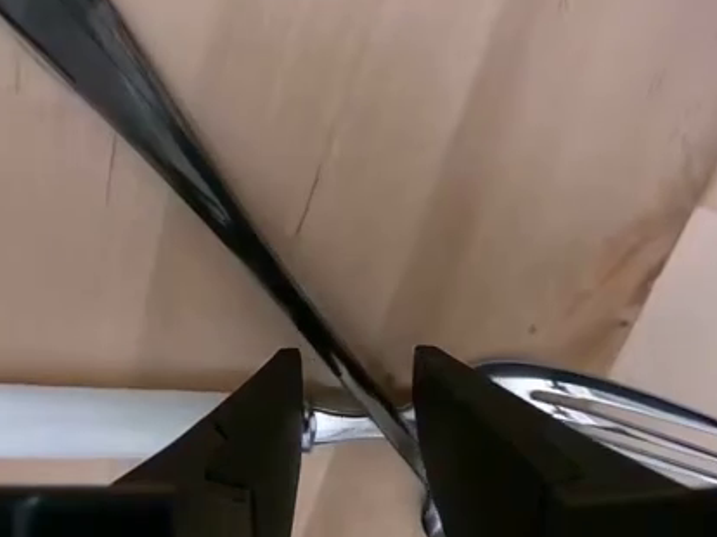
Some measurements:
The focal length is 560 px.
Operator: Does hugging the right side of the frame give less or more clearance from the white-handled fork near (58, 420) than hugging the left side?
Robot: more
Operator: To place a caption next to the white-handled fork near (58, 420) inside the gap between the white-handled fork near (58, 420) and the gripper, should it sit to the right or left of the white-handled fork near (58, 420)?
Robot: right
Operator: Taking image rows numbered from the top, is the row of the white-handled fork near (58, 420) minus the row of the dark fork near (144, 113) negative or positive?
Robot: positive
Operator: When a scanner sweeps this picture from top to bottom, does it reach the white-handled fork near (58, 420) later than the dark fork near (144, 113)?
Robot: yes
